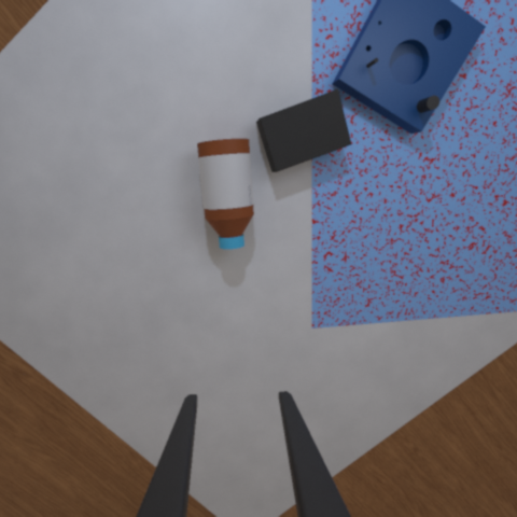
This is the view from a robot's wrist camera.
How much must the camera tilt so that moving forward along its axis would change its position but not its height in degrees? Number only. 74
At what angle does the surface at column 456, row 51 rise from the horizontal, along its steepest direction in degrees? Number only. 0
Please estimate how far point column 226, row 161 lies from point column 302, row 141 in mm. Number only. 92
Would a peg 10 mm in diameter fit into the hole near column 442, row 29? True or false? true
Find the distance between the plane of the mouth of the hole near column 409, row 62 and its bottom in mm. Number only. 12
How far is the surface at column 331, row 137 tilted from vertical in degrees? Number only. 90
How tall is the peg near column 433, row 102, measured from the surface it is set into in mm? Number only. 19
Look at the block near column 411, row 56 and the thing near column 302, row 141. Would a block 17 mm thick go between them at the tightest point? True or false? false
